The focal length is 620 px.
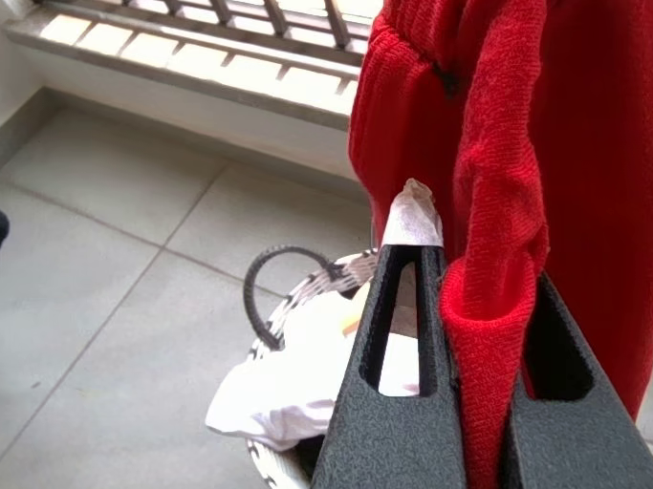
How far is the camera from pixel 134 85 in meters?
1.378

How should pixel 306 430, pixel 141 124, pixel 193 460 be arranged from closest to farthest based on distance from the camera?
1. pixel 306 430
2. pixel 193 460
3. pixel 141 124

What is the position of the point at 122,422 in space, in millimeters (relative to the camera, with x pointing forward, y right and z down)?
(1150, -355, 313)

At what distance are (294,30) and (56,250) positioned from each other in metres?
0.744

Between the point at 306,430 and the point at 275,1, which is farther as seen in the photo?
the point at 275,1

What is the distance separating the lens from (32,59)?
5.177 feet

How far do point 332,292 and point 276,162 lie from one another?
585 millimetres

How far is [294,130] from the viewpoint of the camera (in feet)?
3.818

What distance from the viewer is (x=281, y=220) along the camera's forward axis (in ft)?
4.258

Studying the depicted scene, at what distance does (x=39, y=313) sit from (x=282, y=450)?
33.31 inches

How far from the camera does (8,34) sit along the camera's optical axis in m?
1.491

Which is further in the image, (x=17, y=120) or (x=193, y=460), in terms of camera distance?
(x=17, y=120)

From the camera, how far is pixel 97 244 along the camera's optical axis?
55.73 inches

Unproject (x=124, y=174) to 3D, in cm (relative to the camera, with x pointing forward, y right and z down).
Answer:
(152.0, -46.8, -16.7)

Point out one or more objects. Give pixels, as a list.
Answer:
- garment (598, 76)

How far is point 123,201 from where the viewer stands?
147.0 centimetres

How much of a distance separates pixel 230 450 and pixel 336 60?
2.225ft

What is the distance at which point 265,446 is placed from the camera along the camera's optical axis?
2.284 feet
